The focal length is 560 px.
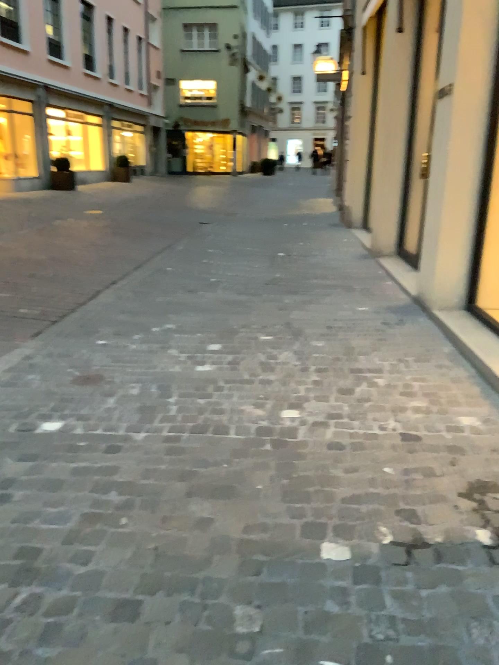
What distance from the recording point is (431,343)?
3848mm

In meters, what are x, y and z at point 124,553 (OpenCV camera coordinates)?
(-0.41, 0.76, 1.84)

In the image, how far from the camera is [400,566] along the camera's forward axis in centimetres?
176

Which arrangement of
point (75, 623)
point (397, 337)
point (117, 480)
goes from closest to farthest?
point (75, 623) < point (117, 480) < point (397, 337)

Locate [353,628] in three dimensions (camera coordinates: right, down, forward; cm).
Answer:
(29, 84, 153)

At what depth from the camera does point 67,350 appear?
3.82m

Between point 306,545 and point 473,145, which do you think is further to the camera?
point 473,145

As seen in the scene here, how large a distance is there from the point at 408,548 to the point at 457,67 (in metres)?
3.44

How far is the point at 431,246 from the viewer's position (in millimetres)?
4320

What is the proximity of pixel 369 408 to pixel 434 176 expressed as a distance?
2.24m

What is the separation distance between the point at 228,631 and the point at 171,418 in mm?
1353

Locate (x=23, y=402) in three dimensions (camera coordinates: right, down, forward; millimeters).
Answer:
(-1234, 425, 3047)

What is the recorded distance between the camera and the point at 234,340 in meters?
3.95

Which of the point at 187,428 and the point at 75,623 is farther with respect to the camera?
the point at 187,428

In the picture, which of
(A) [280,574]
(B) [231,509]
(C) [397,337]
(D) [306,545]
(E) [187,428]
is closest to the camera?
(A) [280,574]

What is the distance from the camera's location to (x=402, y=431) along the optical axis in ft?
8.66

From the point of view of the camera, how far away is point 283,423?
8.98 feet

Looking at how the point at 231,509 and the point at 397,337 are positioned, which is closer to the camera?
the point at 231,509

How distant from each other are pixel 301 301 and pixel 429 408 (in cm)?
226

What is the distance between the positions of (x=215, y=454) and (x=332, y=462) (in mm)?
511

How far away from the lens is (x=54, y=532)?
77.0 inches

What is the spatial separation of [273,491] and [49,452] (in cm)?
105

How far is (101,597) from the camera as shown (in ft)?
5.45
